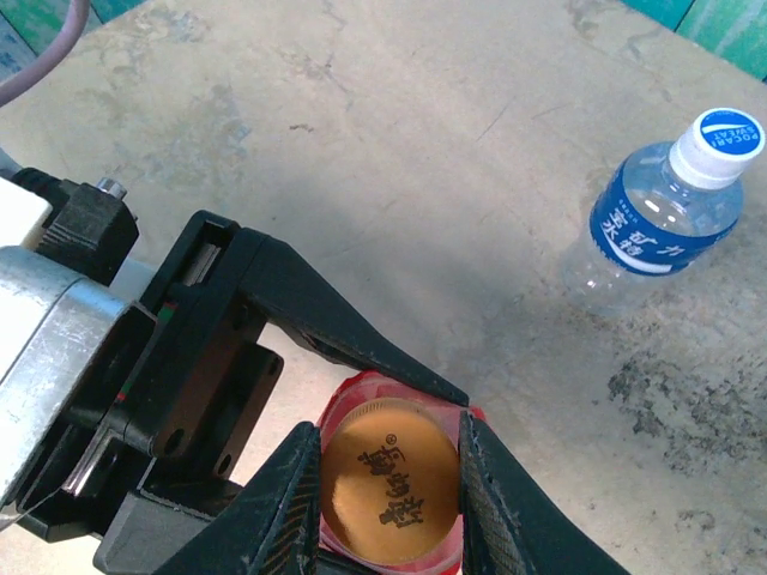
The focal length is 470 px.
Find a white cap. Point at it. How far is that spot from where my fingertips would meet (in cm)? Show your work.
Where the fingertips would meet: at (390, 444), depth ~ 9.6 cm
White cap: at (723, 143), depth ~ 20.1 cm
Ahead = object depth - fingertip depth = 20.1 - 9.6 = 10.5 cm
Right of the fingertips ~ 14.6 cm
Down from the fingertips ~ -9.4 cm
Total distance = sqrt(ahead**2 + right**2 + down**2) = sqrt(10.5**2 + 14.6**2 + (-9.4)**2) = 20.3 cm
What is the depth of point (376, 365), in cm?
14.4
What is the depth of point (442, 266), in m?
0.359
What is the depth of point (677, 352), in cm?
32.5
